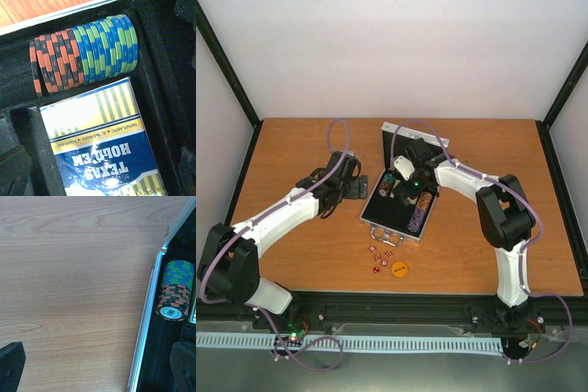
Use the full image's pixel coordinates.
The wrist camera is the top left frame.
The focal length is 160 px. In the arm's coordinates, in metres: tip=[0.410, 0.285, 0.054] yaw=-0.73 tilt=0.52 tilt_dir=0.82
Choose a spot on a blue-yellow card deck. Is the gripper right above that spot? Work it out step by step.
Blue-yellow card deck: pixel (102, 147)
Spot straight below the gripper: (104, 152)
Offset right in the picture ≈ -0.001 m
Offset up in the picture ≈ 0.003 m
Picture right, in the arm's axes = (cos(yaw), sin(yaw)) = (cos(-0.73), sin(-0.73)) = (0.745, -0.667)
Picture up, in the arm's axes = (-sin(yaw), cos(yaw)) = (0.667, 0.745)
Move = offset right · picture right + offset up · picture up = -0.001 · (0.745, -0.667) + 0.003 · (0.667, 0.745) = (0.001, 0.003) m
Goal = tip + move = (0.410, 0.285) + (0.001, 0.003) = (0.411, 0.288) m
Length of the move = √(0.001² + 0.003²) = 0.003 m
Lined up (within 0.02 m)? 0.003 < 0.02, so yes
